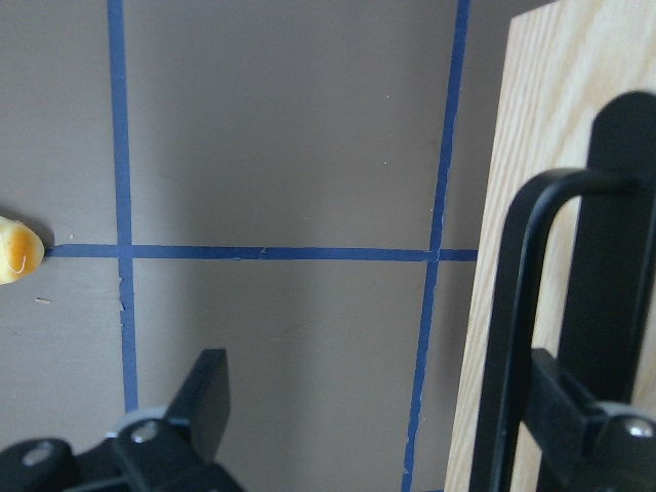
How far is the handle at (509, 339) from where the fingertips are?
My estimate: 4.7 cm.
